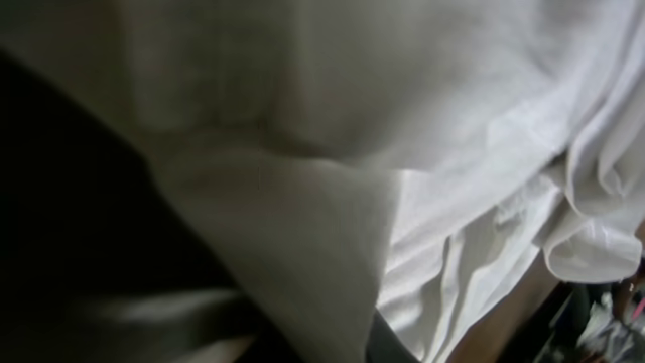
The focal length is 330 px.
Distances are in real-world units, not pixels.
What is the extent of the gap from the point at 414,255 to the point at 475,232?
6.1 centimetres

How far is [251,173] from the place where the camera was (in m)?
0.084

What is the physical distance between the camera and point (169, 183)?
0.081 m

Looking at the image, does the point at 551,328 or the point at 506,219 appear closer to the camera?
the point at 506,219

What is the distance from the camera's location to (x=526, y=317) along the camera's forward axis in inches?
17.19

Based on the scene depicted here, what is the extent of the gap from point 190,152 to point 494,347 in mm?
412

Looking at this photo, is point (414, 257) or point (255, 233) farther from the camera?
point (414, 257)

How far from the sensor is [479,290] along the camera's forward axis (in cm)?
20.1

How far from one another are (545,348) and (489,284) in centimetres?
37.3

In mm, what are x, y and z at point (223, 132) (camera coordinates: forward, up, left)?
(83, 13, 26)

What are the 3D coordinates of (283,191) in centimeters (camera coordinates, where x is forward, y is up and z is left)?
(8.5, -0.2, 1.1)

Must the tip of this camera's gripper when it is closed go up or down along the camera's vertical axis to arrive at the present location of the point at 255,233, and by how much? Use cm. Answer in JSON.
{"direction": "up", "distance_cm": 2.1}

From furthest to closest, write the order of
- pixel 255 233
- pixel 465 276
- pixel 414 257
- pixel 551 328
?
1. pixel 551 328
2. pixel 465 276
3. pixel 414 257
4. pixel 255 233

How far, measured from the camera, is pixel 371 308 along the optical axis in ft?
0.246

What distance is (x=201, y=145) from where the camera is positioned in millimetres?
81

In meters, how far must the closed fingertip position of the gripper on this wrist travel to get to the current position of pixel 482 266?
0.137

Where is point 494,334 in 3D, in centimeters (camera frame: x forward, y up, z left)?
(33.6, -15.8, -17.6)

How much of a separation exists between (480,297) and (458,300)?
2.6 centimetres

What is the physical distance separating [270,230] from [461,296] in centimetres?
15.3

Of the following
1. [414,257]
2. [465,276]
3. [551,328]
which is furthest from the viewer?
[551,328]

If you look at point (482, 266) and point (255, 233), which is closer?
point (255, 233)

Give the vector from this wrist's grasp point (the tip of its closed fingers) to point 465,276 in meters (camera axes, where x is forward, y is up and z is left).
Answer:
(0.090, -0.020, -0.081)

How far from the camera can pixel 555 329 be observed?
1.586 ft

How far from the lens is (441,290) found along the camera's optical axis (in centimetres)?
17.6

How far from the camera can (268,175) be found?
85 millimetres
